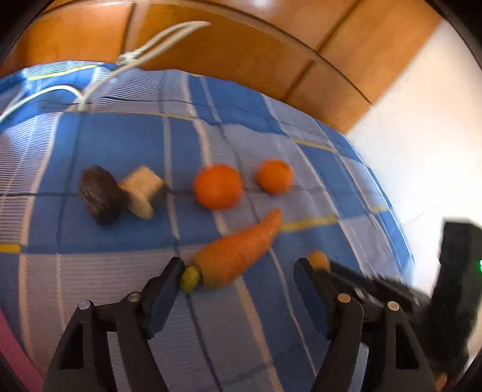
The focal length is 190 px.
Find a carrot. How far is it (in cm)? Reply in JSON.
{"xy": [226, 257], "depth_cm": 11.5}
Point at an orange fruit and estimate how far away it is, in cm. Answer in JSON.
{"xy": [218, 184], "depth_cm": 13.7}
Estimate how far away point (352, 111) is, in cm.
49.1
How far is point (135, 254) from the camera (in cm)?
11.0
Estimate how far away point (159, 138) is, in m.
0.16
